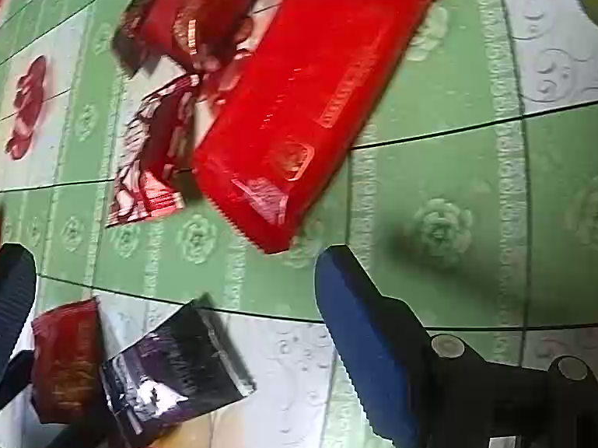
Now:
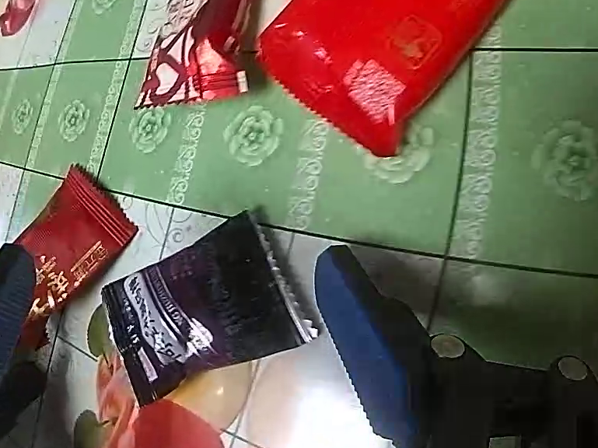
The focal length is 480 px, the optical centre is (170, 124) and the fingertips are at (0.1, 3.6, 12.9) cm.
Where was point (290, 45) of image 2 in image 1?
[210, 166]
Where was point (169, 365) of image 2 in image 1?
[148, 421]
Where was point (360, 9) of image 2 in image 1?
[253, 134]
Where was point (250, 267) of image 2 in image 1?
[199, 342]
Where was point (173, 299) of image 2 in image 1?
[144, 372]
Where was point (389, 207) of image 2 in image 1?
[295, 287]
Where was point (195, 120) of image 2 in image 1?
[157, 229]
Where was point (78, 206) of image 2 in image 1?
[81, 305]
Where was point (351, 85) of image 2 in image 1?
[250, 198]
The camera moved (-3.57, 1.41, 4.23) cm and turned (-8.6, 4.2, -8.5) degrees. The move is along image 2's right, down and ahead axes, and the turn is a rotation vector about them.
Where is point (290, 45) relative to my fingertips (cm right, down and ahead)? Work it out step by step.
Same point in image 1: (210, 166)
Lens distortion: small
With the camera's turn undone = (210, 166) rotated by (8.6, -4.2, 8.5) degrees = (173, 97)
Disparity in x = 173 − 290 = -117 px
Pixels from centre = 173 − 170 = 3 px
Depth = (focal length × move right − pixels from centre × move ahead) ÷ disparity = (480 × (-3.57) − 3 × 4.23) ÷ (-117) = (-1713.6 − 12.69) ÷ (-117) = -1726.29 ÷ (-117) = 14.8 cm
Right of the camera = (x − centre x) × depth ÷ focal length = (290 − 170) × 14.8 ÷ 480 = 3.7 cm
Down from the camera = (y − centre y) × depth ÷ focal length = (45 − 124) × 14.8 ÷ 480 = -2.4 cm
From the fingertips = (right, down, depth) − fingertips = (3.7, -2.4, 14.8) − (0.1, 3.6, 12.9) = (3.6, -6.0, 1.9) cm
Would closing now pinch that exact spot? no
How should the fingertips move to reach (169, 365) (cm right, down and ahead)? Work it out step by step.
Same point in image 1: (148, 421)
Lens distortion: too large to triangulate
Depth ≈ 13.3 cm
Right of the camera ≈ 0.0 cm
Down from the camera ≈ 7.3 cm
From the fingertips = (right, down, depth) − fingertips = (0.0, 7.3, 13.3) − (0.1, 3.6, 12.9) = (-0.1, 3.7, 0.4) cm
Would closing now pinch that exact spot? no
